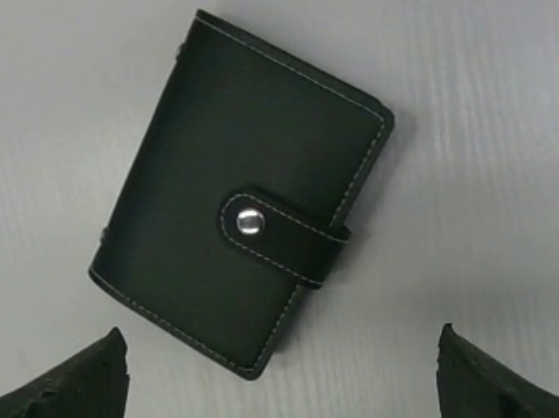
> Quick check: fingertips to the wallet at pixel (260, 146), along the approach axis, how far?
8.3 centimeters.
